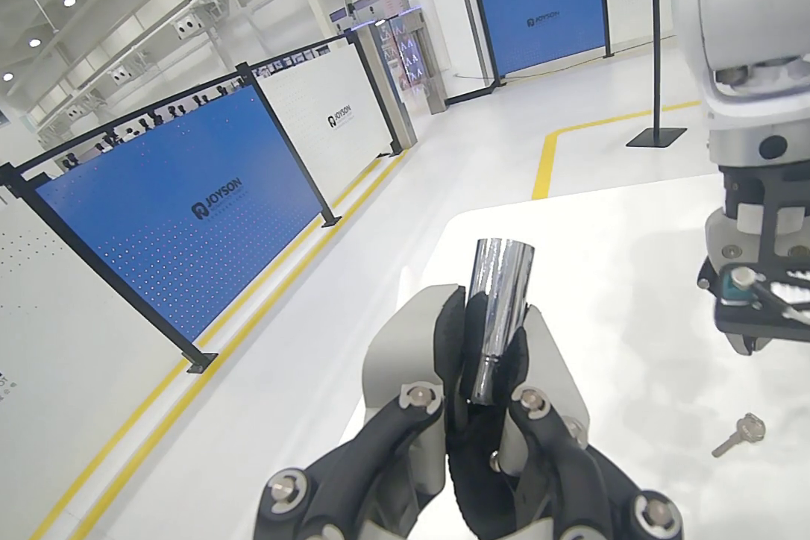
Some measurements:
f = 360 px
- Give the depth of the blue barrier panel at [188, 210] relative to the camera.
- Around 1.924 meters
